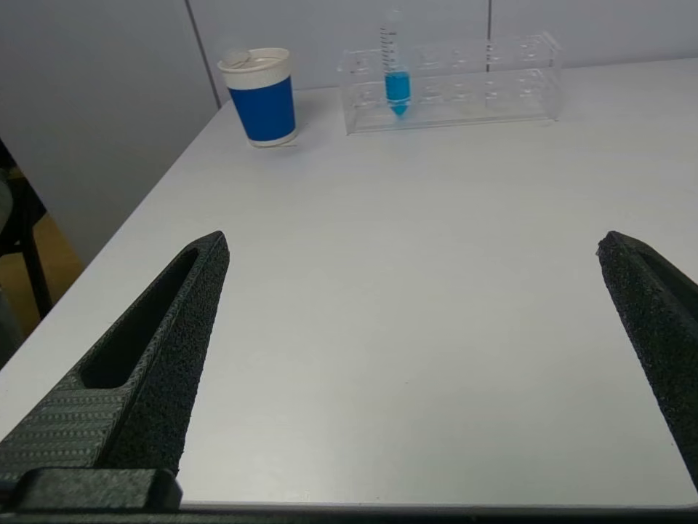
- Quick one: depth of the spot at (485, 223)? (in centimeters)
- 37.6 cm.
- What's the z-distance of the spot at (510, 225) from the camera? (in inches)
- 14.5 in.
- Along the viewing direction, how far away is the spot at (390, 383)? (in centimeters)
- 27.0 cm.
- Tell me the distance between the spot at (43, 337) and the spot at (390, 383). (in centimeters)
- 25.6 cm.
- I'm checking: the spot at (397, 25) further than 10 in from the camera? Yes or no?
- Yes.
